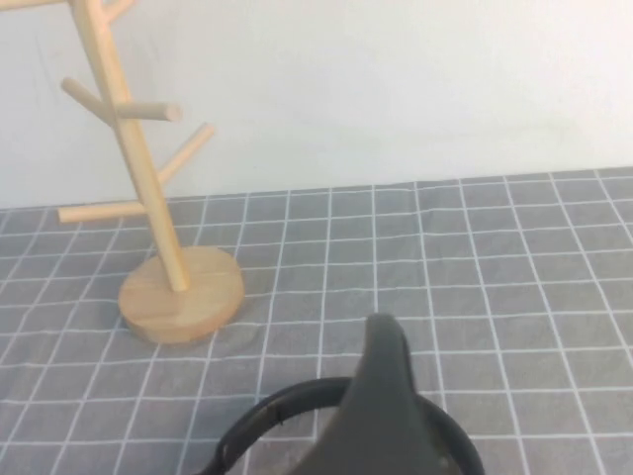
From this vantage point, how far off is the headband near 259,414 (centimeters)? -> 44.1cm or so.
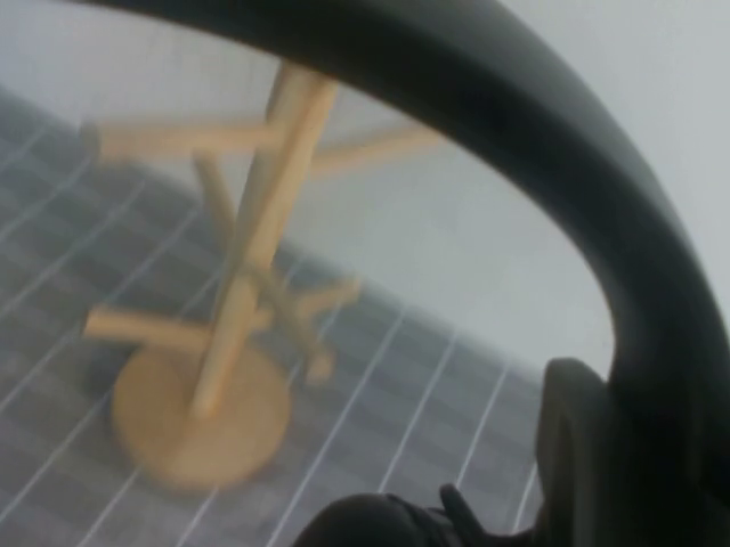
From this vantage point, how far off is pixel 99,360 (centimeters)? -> 45.4cm or so.
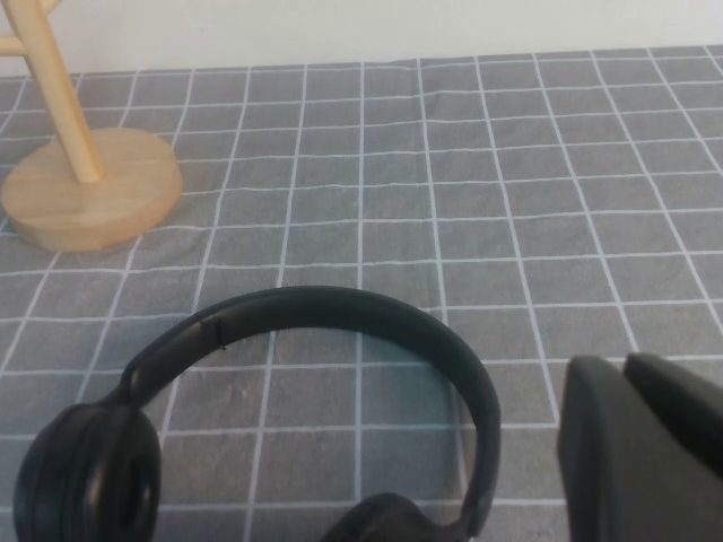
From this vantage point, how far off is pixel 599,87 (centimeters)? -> 57.5cm or so.
